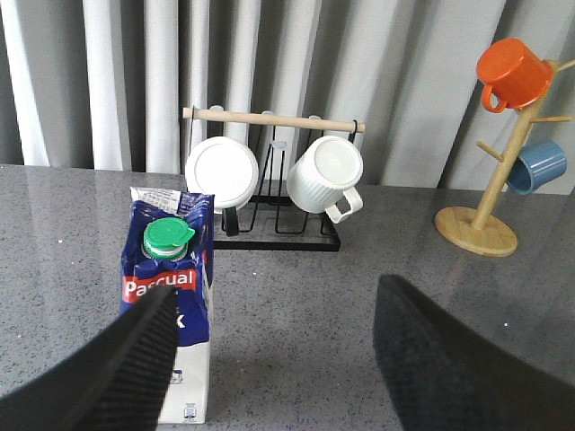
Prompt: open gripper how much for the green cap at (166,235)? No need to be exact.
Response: ~3 centimetres

